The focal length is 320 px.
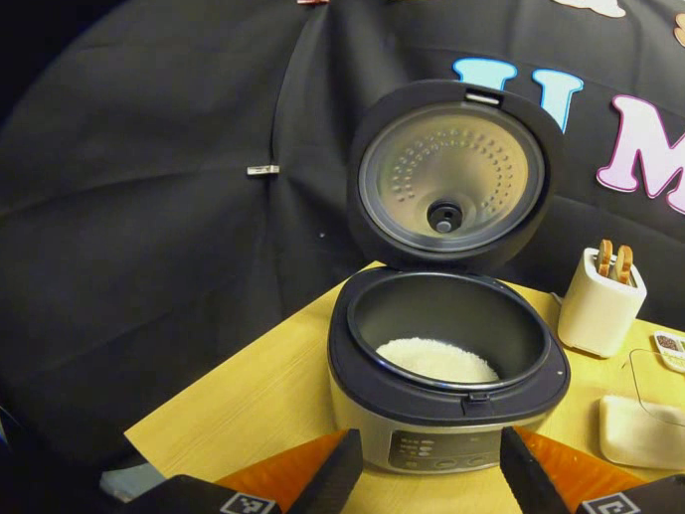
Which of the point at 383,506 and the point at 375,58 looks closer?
the point at 383,506

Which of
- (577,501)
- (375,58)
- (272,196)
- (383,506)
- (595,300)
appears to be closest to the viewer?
(577,501)

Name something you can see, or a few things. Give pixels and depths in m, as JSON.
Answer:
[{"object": "rice cooker", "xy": [446, 393], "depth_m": 0.209}]

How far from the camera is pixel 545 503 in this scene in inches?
2.16

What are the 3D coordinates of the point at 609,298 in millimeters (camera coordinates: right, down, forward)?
(424, 68, 373)

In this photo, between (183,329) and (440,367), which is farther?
(183,329)

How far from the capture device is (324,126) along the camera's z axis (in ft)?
2.906

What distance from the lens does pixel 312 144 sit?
35.86 inches

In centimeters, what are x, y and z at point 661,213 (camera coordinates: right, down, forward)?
(75.2, -15.8, 47.4)

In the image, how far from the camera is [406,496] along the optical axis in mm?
230

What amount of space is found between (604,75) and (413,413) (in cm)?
89.8

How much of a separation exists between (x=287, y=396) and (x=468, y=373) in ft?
0.787

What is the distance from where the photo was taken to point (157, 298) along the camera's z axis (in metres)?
0.721

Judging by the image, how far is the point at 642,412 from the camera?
24.5cm

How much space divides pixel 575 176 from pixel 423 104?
0.578 metres

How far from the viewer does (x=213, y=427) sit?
31.8 cm

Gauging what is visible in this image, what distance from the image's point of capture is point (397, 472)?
26.2 centimetres

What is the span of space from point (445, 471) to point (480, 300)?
0.776 ft
